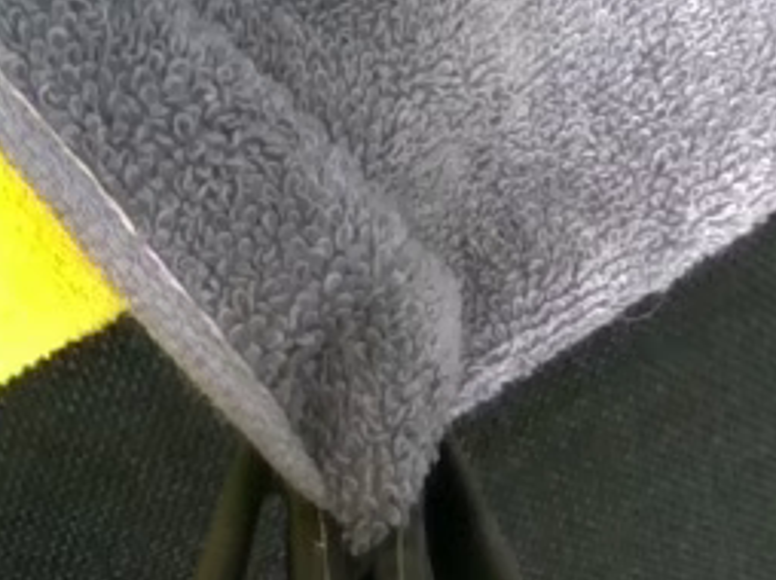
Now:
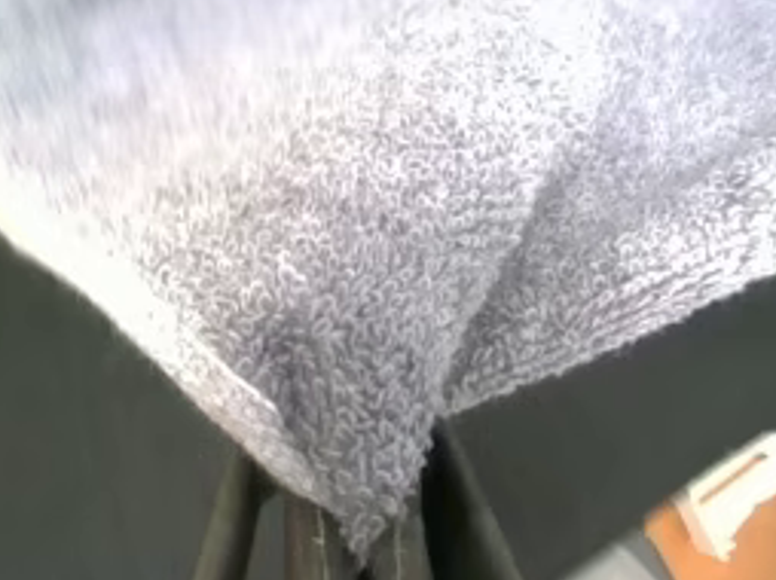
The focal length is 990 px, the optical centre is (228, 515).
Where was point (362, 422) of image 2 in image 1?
moved
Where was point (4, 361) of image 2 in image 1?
out of view
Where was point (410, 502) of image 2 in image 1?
on the gripper
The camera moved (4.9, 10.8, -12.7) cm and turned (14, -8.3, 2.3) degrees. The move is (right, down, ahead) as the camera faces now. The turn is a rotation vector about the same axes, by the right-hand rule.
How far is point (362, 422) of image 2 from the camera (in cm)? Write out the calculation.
Match in image 1: it moved, so can't triangulate
Depth by eye ~ 11.3 cm
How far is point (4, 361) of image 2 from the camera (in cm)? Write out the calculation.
Match in image 1: out of view, so can't triangulate
Depth by eye ~ 25.7 cm
